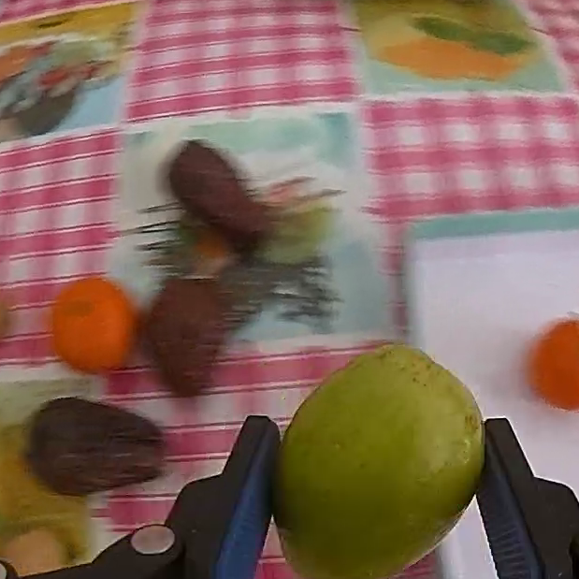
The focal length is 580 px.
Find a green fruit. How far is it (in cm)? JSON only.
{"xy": [383, 450], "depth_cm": 9.2}
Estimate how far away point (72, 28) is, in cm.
30.2
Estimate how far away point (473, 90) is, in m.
0.291
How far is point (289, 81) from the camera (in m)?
0.284
